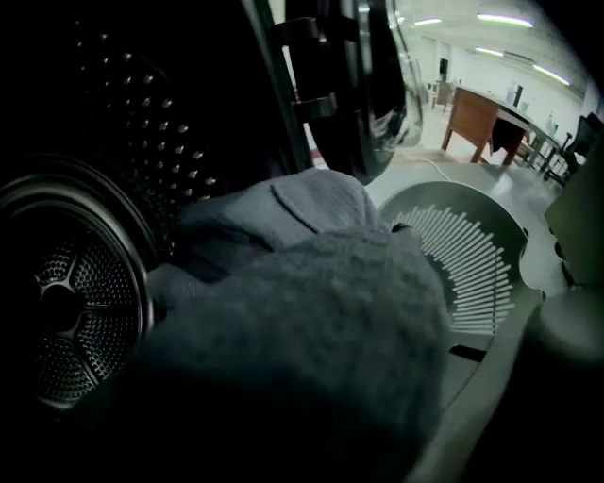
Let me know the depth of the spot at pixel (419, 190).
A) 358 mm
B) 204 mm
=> B) 204 mm
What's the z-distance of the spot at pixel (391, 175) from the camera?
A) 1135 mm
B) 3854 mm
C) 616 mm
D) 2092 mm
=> C) 616 mm
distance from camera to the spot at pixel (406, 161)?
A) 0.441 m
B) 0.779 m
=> B) 0.779 m
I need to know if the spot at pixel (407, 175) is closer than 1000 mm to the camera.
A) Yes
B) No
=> A) Yes
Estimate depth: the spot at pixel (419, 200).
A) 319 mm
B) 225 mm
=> B) 225 mm
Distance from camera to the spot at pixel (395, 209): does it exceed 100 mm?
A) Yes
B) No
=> A) Yes
